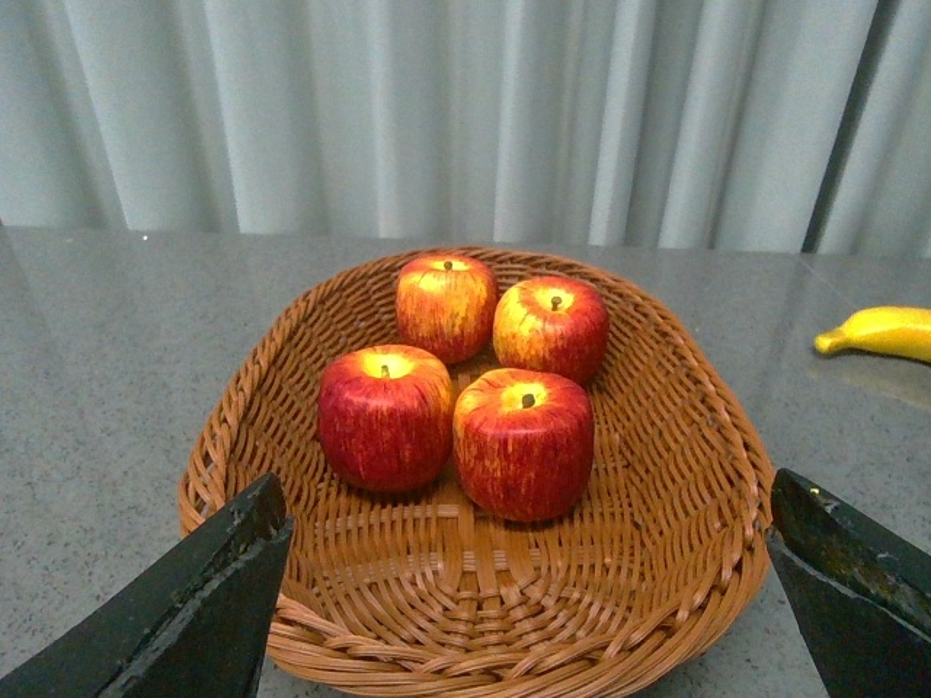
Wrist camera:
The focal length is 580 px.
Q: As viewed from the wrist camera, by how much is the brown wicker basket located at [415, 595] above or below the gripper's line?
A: I'd say 13.8 centimetres down.
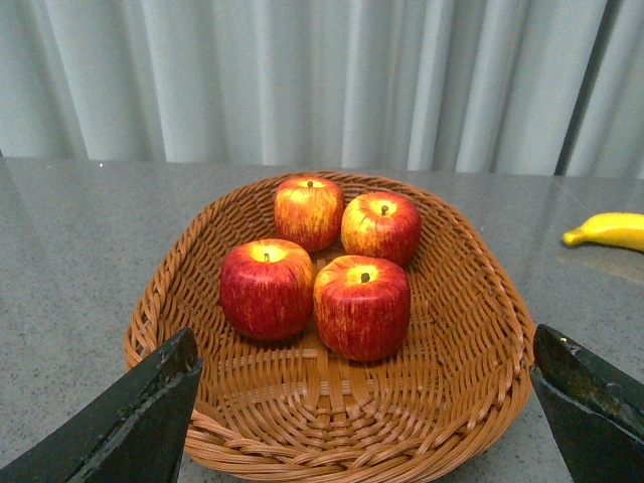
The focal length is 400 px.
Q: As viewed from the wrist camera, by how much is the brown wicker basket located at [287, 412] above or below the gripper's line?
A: I'd say 13.9 centimetres down.
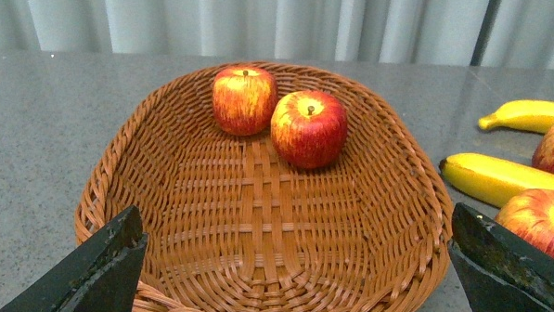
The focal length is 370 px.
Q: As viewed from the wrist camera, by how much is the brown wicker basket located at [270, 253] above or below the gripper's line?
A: I'd say 13.8 centimetres down.
